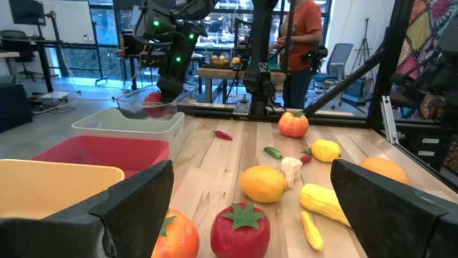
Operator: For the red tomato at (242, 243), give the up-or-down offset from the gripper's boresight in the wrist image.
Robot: down by 12.8 centimeters
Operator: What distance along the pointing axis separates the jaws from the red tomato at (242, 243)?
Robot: about 8.2 centimeters
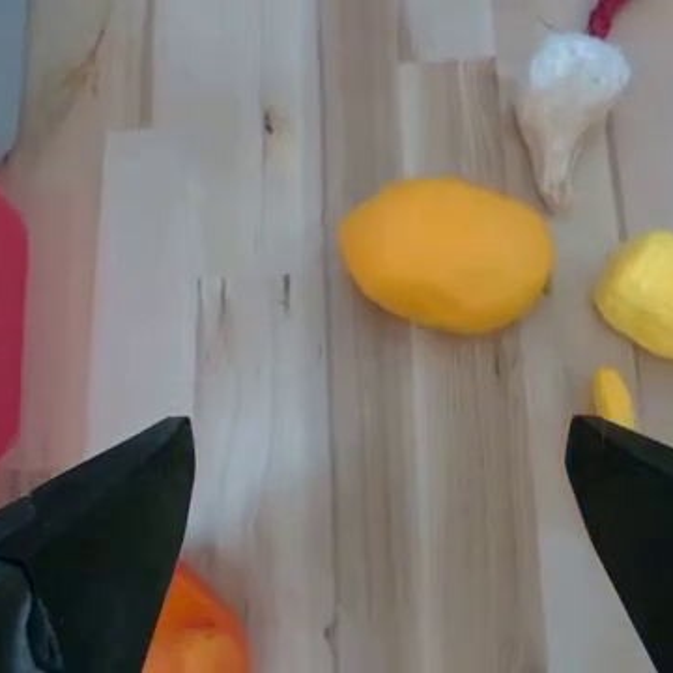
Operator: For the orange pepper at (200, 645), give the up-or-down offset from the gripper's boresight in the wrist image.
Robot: down by 8.9 centimeters
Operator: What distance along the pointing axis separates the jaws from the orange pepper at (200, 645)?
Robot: about 3.9 centimeters
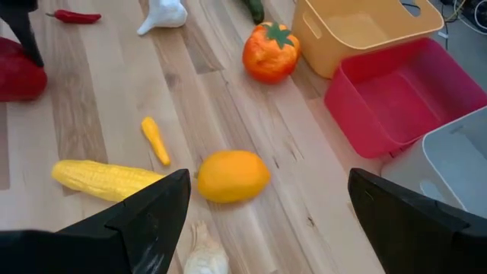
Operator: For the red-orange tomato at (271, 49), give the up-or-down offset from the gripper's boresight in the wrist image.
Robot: up by 5.2 centimeters
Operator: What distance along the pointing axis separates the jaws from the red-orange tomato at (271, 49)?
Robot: about 23.0 centimeters
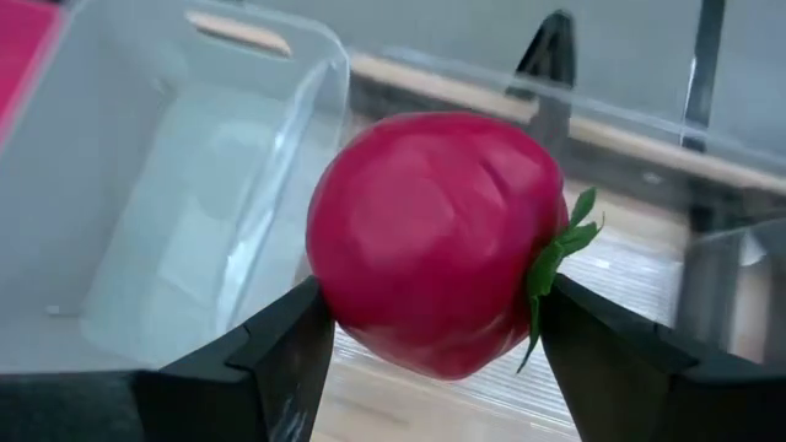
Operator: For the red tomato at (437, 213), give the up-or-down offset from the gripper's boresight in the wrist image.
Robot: up by 3.0 centimeters
